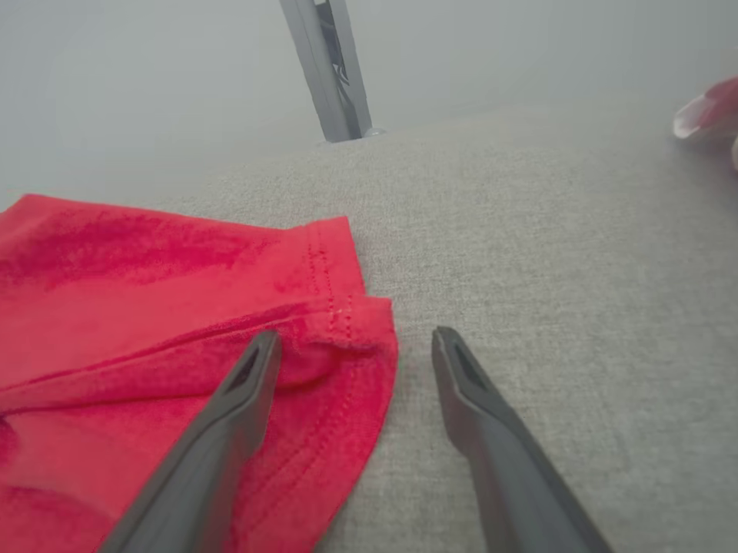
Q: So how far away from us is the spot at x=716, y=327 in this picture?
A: 10.2 cm.
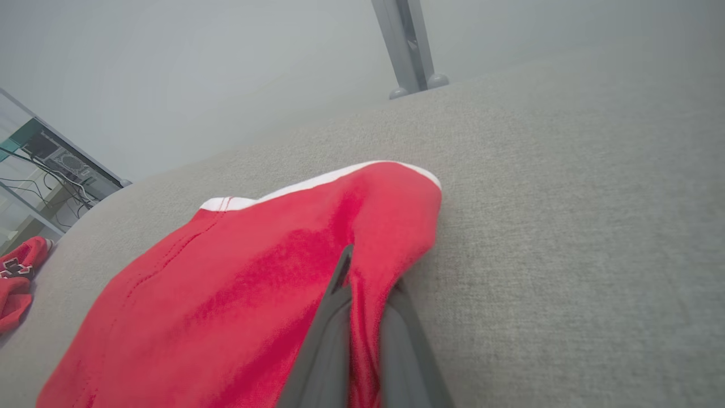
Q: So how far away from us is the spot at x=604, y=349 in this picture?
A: 9.0 cm.
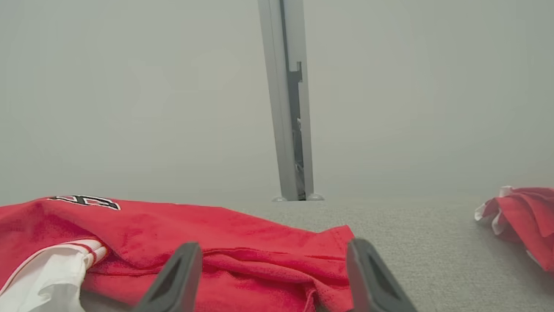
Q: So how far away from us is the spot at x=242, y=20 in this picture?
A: 66.8 cm.
